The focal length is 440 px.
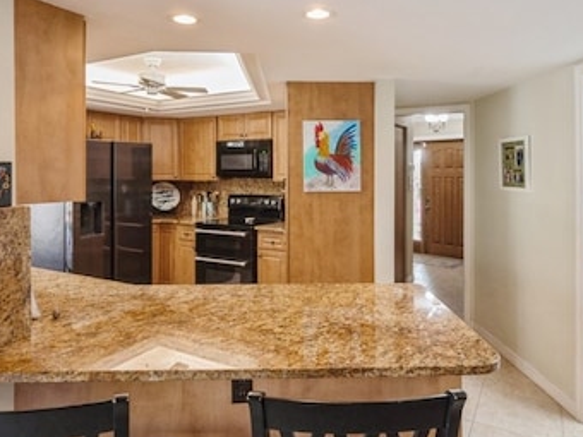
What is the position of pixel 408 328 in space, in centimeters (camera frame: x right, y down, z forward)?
(42, 38, 160)

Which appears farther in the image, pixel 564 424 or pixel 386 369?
pixel 564 424

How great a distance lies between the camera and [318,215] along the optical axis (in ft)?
10.7

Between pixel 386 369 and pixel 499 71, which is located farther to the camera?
pixel 499 71

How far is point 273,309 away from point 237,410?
407mm

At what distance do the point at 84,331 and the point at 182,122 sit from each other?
4038mm

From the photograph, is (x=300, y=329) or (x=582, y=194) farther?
(x=582, y=194)

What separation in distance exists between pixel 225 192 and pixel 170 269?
1103 millimetres

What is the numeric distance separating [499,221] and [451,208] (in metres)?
3.96

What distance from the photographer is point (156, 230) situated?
5.18 meters

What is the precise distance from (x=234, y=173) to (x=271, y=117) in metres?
0.75

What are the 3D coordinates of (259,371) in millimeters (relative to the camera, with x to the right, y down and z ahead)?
(-87, 422, 1300)

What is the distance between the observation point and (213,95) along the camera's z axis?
4.31m

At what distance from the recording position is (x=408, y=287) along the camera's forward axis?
214cm

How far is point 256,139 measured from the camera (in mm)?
4718

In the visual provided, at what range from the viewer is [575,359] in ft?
8.88

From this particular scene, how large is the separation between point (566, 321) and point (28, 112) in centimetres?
308

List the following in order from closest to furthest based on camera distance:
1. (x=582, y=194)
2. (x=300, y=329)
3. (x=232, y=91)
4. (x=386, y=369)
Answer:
1. (x=386, y=369)
2. (x=300, y=329)
3. (x=582, y=194)
4. (x=232, y=91)

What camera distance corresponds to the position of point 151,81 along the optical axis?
3231mm

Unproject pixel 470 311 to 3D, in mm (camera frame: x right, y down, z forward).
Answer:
(1689, 843, 4193)

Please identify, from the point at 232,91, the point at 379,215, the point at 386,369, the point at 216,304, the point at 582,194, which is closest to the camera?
the point at 386,369

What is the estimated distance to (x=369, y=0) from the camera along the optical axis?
5.08 feet

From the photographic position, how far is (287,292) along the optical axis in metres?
2.08
